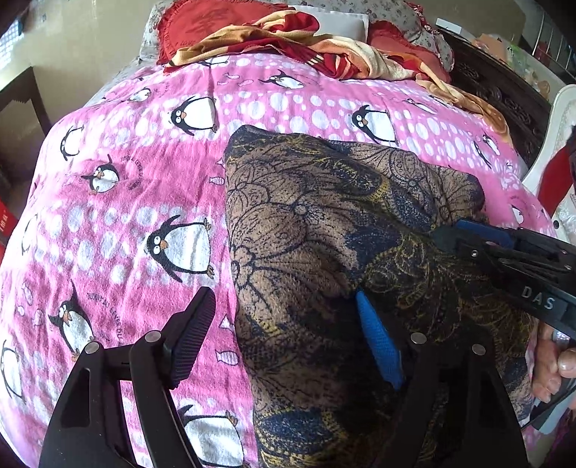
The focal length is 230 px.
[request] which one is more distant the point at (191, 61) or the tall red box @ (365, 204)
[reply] no tall red box in this image
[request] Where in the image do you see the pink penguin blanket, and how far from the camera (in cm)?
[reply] (113, 216), 15 cm
